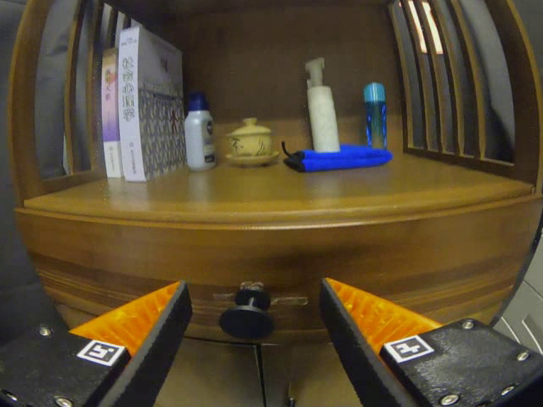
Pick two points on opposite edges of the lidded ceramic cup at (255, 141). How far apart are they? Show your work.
Real size ≈ 6.7 cm
Edge pixels: (229, 141), (273, 141)
Apparent size = 273 - 229 = 44 px
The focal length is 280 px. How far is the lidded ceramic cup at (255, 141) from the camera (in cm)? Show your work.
Depth = focal length * real size / apparent size = 280 * 6.7 / 44 = 42.6 cm
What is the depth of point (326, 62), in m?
0.497
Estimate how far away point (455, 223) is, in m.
0.168
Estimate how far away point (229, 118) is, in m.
0.534
